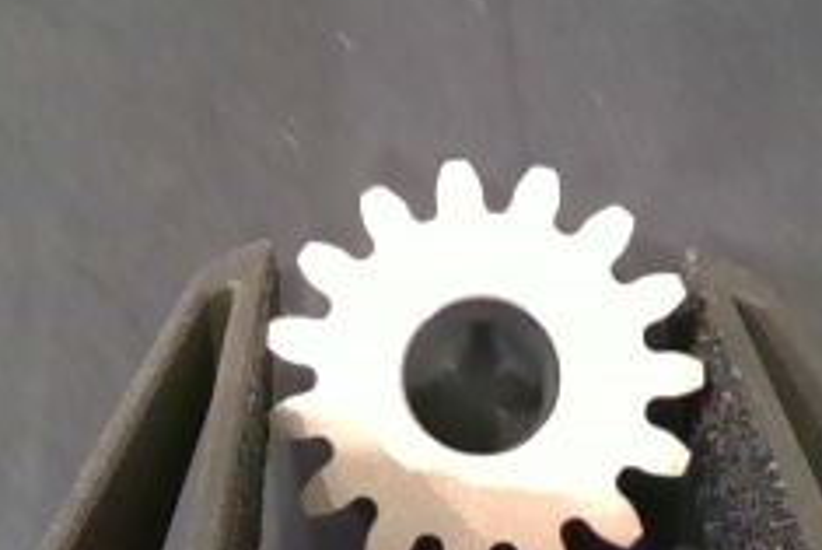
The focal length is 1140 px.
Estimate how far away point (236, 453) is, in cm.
9.2
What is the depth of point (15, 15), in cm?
14.3
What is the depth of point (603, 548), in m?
0.133
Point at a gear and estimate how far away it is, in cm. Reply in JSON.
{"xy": [491, 373], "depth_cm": 13.2}
